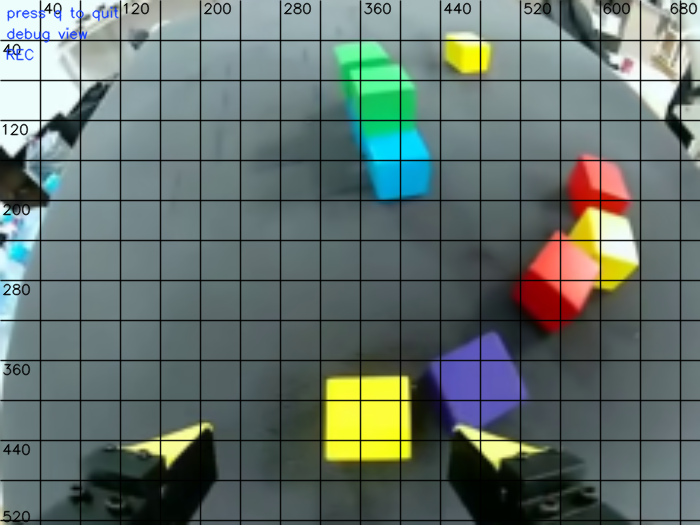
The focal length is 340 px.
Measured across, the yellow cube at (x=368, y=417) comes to 3.1 centimetres.
